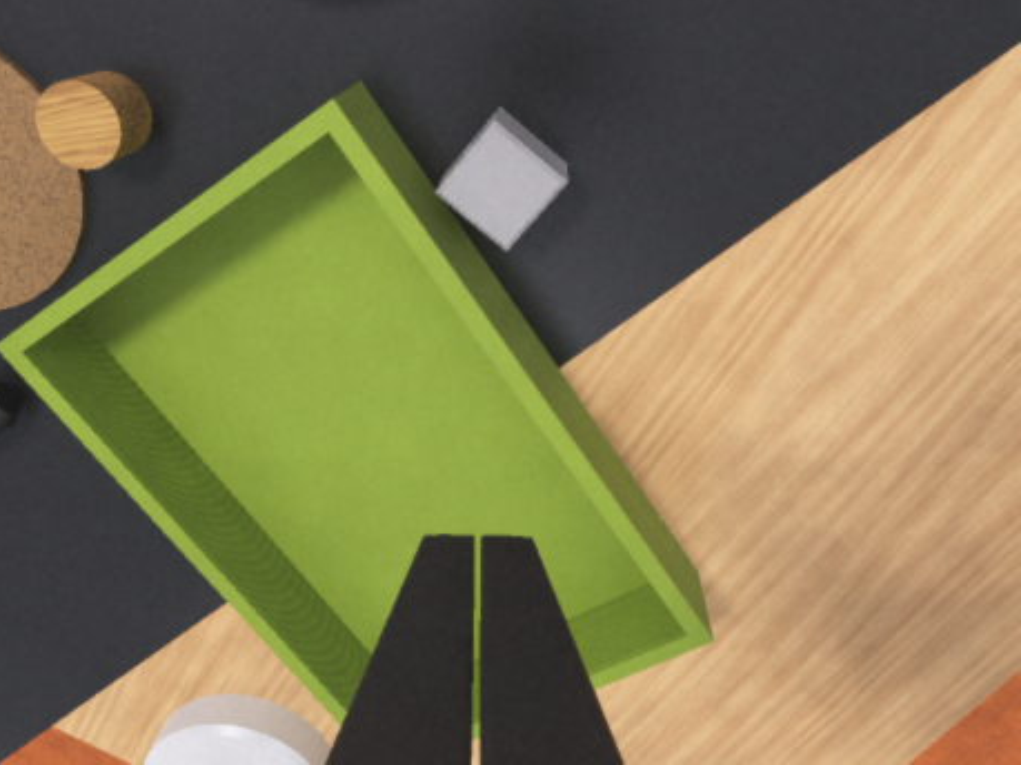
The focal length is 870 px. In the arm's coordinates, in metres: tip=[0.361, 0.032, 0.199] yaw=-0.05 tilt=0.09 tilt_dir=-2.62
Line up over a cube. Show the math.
Cube: pixel (503, 179)
Going straight down, the gripper lands at: (522, 212)
Offset right in the picture ≈ -0.005 m
Offset up in the picture ≈ 0.010 m
Picture right, in the arm's axes = (cos(yaw), sin(yaw)) = (cos(-0.05), sin(-0.05)) = (0.999, -0.050)
Picture up, in the arm's axes = (-sin(yaw), cos(yaw)) = (0.050, 0.999)
Move = offset right × picture right + offset up × picture up = -0.005 × (0.999, -0.050) + 0.010 × (0.050, 0.999) = (-0.004, 0.010) m
Target = tip + move = (0.361, 0.032) + (-0.004, 0.010) = (0.357, 0.042) m
Distance to move = √((-0.004)² + 0.010²) = 0.011 m
Lined up before moving (within 0.02 m)? 0.011 < 0.02, so yes
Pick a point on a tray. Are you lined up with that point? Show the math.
Tray: pixel (350, 410)
Going straight down, the gripper lands at: (522, 212)
Offset right in the picture ≈ -0.064 m
Offset up in the picture ≈ -0.086 m
Picture right, in the arm's axes = (cos(yaw), sin(yaw)) = (cos(-0.05), sin(-0.05)) = (0.999, -0.050)
Picture up, in the arm's axes = (-sin(yaw), cos(yaw)) = (0.050, 0.999)
Move = offset right × picture right + offset up × picture up = -0.064 × (0.999, -0.050) + (-0.086) × (0.050, 0.999) = (-0.068, -0.083) m
Target = tip + move = (0.361, 0.032) + (-0.068, -0.083) = (0.293, -0.051) m
Distance to move = √((-0.068)² + (-0.083)²) = 0.107 m
Lined up (within 0.02 m)? 0.107 ≥ 0.02, so no
